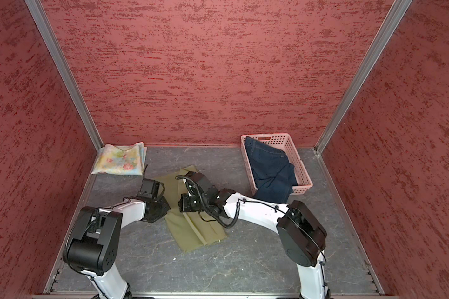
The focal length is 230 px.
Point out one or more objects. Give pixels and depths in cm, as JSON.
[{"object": "floral pastel skirt", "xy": [123, 159], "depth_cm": 114.7}, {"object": "blue denim skirt", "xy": [262, 153], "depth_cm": 117.4}]
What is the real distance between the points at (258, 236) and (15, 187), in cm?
85.3
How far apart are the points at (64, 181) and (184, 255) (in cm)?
58.6
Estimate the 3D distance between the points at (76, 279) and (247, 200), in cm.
67.2
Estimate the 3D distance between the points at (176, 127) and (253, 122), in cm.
39.0
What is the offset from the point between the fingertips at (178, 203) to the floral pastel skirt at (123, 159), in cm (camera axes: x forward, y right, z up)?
24.3, -29.5, 18.5
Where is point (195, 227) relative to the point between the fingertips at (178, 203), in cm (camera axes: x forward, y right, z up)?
-4.6, 6.7, -8.3
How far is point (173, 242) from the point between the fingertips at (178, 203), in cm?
15.4
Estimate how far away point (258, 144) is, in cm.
117.0
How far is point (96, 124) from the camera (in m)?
1.172
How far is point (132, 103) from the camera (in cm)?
106.6
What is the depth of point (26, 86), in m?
0.744
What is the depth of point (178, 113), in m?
1.106
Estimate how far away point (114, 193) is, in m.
1.054
